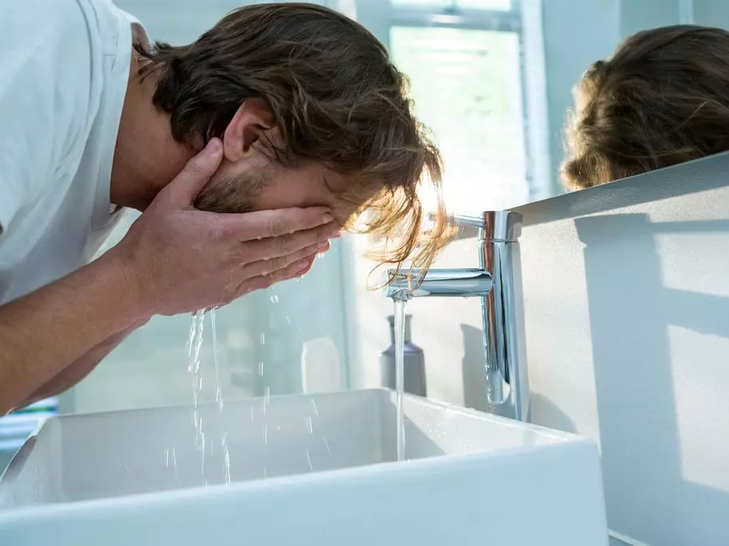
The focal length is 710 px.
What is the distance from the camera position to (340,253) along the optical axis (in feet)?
5.80

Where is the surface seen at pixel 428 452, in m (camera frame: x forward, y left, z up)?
(0.85, -0.08, -0.22)

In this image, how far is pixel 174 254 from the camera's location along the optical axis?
2.53ft

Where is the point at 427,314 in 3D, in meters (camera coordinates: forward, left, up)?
(1.33, -0.12, -0.08)

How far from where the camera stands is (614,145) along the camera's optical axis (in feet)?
2.57

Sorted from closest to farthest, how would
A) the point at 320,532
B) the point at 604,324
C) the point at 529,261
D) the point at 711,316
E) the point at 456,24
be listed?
the point at 320,532 → the point at 711,316 → the point at 604,324 → the point at 529,261 → the point at 456,24

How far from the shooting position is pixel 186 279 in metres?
0.79

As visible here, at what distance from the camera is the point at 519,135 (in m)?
1.04

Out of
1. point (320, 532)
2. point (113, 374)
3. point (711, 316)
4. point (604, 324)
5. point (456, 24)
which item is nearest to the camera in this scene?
point (320, 532)

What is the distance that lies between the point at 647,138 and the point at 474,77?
48 cm

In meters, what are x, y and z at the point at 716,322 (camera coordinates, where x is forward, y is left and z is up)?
(0.68, -0.34, -0.05)

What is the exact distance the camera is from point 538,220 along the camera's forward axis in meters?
0.96

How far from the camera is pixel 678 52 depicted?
71 cm

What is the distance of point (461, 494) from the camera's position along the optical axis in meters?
0.51

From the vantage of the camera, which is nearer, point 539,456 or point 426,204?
point 539,456

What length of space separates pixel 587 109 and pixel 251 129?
395 mm

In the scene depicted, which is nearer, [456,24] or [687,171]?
[687,171]

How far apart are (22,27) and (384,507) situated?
0.50m

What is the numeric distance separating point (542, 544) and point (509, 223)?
1.39ft

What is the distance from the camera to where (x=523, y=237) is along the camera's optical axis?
1.00 metres

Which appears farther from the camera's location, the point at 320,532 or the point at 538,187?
the point at 538,187

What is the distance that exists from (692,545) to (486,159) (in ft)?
2.10

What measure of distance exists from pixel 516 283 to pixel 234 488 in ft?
1.62
